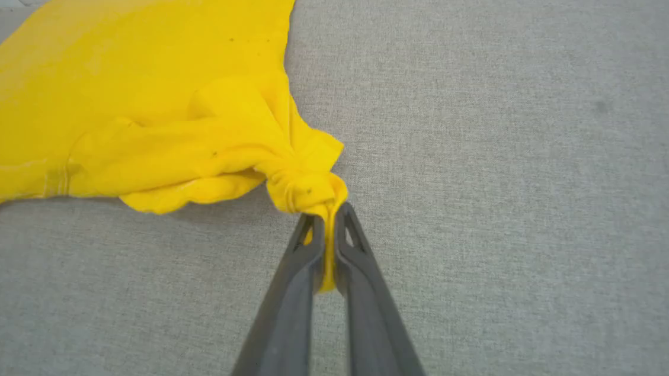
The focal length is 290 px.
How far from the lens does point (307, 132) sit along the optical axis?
6.27 inches

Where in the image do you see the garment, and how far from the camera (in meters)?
[117,87], 0.209 meters

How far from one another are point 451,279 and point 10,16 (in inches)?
21.84

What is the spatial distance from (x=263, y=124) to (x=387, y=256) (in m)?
0.093

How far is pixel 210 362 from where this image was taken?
143mm

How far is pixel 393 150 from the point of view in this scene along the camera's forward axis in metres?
0.178

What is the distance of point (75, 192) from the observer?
179mm

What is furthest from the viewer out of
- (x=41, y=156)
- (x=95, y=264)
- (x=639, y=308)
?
(x=41, y=156)

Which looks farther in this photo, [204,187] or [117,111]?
[117,111]

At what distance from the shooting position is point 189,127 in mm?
154

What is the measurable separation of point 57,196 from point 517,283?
11.12 inches

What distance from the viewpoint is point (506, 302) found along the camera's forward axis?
143 mm

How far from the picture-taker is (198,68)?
0.688 ft

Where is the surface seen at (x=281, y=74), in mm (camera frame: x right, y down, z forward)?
(-36, -78, 197)

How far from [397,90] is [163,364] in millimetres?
209

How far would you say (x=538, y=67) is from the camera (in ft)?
0.652

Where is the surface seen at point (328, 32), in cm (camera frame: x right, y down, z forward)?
(-0.4, -12.4, 23.0)
